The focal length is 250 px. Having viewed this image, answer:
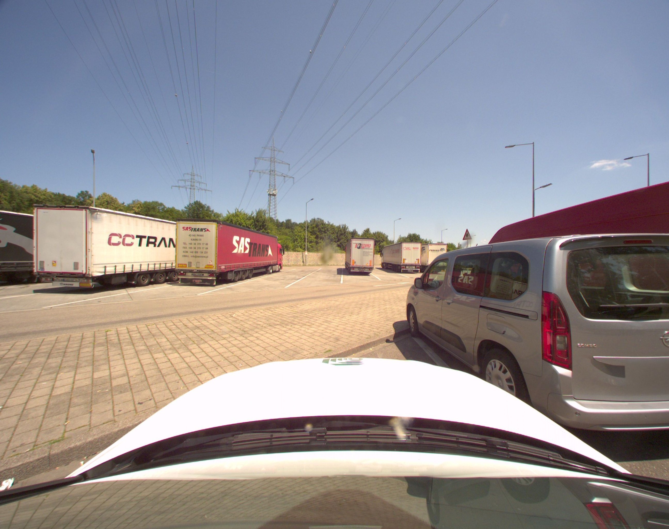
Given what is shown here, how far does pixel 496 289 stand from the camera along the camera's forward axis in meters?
2.72

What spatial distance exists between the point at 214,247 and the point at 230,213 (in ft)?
105

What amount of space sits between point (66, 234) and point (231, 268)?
7.78 metres

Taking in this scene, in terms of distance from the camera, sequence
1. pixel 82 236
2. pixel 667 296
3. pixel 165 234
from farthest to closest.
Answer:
pixel 165 234
pixel 82 236
pixel 667 296

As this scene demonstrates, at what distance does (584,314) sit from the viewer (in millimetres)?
1984

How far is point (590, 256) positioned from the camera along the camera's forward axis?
2160 mm

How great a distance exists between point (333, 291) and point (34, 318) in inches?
402

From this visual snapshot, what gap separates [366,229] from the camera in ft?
229

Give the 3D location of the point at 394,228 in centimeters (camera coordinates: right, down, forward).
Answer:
(1507, -918, 6860)

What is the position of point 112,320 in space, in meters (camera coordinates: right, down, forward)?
(-6.01, 1.51, 6.64)

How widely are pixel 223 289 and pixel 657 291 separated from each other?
15.0m

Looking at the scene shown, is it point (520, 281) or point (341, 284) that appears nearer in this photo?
point (520, 281)

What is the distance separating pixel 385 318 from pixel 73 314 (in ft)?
30.2

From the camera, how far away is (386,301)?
29.6 ft

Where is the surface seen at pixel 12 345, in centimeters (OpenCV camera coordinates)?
(-540, 134, 414)

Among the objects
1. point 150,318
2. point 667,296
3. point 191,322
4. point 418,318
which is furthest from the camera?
point 150,318

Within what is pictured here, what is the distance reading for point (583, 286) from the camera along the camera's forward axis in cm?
219

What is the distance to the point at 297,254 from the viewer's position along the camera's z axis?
48.0 meters

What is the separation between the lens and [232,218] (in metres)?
41.9

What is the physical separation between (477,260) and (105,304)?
1237 centimetres

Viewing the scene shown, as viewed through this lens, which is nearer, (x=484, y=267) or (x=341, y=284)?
(x=484, y=267)

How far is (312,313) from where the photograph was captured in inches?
273
